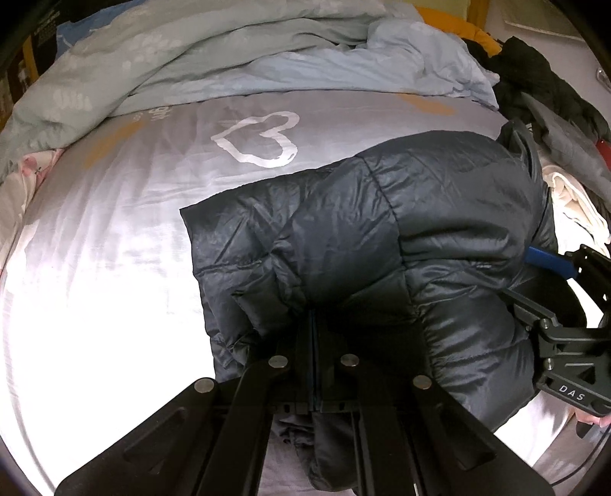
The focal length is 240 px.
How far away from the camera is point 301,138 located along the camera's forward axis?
0.820 feet

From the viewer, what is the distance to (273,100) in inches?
12.22

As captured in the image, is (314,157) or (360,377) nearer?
(360,377)

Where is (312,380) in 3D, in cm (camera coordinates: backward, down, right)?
(-7.2, 4.4, 0.3)

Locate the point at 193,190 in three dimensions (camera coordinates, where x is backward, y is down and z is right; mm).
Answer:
(-203, -60, -107)

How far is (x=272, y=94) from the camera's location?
32.4cm

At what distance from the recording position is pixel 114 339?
128 mm

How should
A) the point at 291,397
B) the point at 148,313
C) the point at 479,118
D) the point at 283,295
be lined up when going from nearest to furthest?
1. the point at 291,397
2. the point at 283,295
3. the point at 148,313
4. the point at 479,118

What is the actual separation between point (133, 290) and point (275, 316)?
127 millimetres

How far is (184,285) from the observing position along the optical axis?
0.156 meters

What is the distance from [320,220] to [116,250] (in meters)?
0.185

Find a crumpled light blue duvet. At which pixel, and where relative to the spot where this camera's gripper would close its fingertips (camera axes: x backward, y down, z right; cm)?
(229,57), offset (-19.0, -41.4, -14.5)

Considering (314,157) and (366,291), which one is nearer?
(366,291)

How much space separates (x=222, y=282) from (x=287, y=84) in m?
0.363

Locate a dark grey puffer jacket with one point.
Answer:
(401, 237)

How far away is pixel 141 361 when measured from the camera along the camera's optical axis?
12.4cm

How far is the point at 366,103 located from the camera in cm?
30.8

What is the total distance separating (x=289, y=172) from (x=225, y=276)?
137mm

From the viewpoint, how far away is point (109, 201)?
0.193m
